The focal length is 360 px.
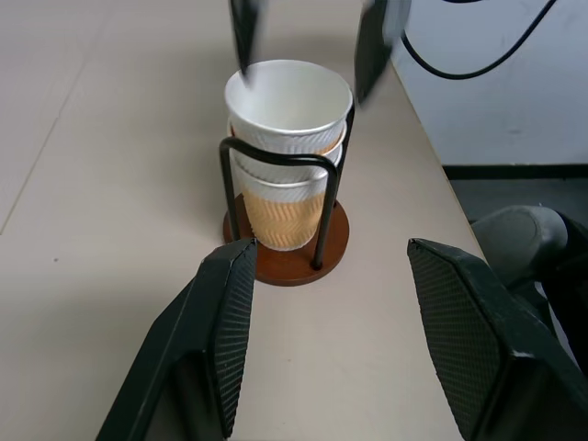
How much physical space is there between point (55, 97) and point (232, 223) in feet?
0.991

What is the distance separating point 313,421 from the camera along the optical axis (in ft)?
0.748

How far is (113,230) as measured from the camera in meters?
0.303

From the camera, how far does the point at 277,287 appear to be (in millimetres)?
280

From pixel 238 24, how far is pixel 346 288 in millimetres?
196

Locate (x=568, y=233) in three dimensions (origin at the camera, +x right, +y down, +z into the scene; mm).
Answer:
(333, 13, 434)

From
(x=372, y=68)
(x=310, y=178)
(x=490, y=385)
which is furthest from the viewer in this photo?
(x=310, y=178)

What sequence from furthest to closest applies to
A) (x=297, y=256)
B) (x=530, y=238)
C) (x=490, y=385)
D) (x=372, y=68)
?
(x=530, y=238), (x=297, y=256), (x=372, y=68), (x=490, y=385)

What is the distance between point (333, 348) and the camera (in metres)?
0.255

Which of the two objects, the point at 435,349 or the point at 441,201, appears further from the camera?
the point at 441,201

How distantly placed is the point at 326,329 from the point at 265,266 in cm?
6.5

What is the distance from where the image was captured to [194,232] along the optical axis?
0.303m

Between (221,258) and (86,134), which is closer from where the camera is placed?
(221,258)

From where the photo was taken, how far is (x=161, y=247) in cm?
29.5

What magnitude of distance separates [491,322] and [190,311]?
0.053 m

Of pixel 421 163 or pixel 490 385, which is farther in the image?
pixel 421 163

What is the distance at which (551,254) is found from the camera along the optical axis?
0.435 metres

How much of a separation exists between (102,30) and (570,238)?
65.8 centimetres

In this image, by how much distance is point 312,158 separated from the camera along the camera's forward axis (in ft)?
0.616

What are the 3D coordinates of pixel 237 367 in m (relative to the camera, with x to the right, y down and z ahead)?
(-0.012, 0.030, 0.076)

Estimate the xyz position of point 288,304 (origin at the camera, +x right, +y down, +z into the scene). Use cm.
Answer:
(-0.4, 6.1, 27.3)

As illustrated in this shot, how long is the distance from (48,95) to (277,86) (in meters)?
0.323

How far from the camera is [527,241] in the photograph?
44.8 centimetres
